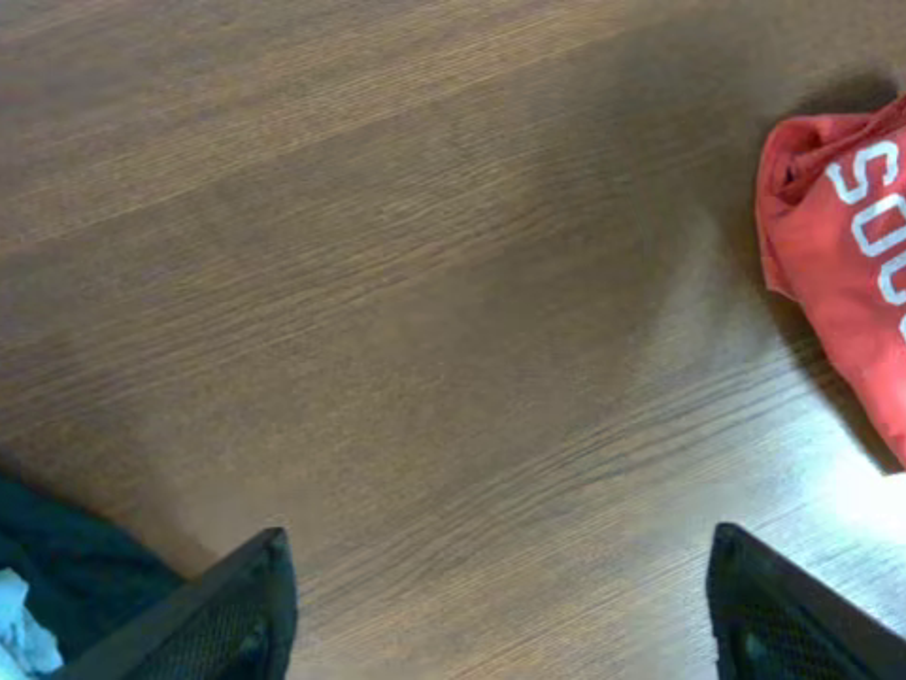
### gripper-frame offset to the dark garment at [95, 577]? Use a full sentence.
Measured from the fingertips in the gripper frame, the dark garment lies 22 centimeters left, 18 centimeters down and 16 centimeters forward.

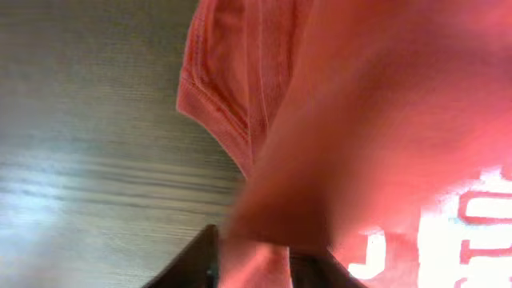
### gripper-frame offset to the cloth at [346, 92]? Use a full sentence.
Measured from the fingertips in the gripper frame, the cloth lies 5 centimeters right, 4 centimeters up and 6 centimeters forward.

